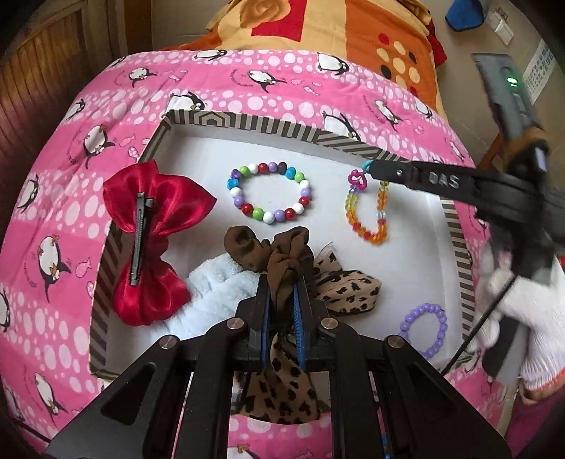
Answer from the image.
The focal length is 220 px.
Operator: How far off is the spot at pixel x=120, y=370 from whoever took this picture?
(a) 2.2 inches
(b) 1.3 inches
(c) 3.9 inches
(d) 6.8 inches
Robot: c
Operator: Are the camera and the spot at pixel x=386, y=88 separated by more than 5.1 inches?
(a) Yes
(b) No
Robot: a
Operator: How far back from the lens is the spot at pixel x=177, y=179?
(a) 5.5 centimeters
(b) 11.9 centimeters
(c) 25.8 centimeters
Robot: b
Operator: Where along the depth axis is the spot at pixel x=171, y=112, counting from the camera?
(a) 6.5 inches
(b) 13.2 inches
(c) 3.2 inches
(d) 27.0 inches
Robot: a
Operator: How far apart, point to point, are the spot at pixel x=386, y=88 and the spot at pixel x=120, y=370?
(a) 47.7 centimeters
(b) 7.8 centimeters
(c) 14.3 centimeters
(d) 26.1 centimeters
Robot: a
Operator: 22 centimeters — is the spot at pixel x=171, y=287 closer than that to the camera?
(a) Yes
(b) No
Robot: a
